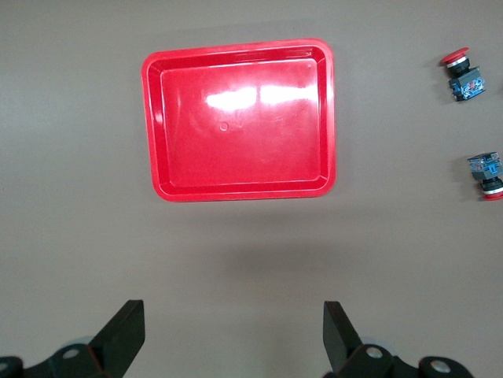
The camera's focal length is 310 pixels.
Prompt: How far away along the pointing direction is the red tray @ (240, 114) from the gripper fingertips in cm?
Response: ~40.5 cm

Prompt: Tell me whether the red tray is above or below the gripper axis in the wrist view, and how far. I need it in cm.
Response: Up 16.8 cm

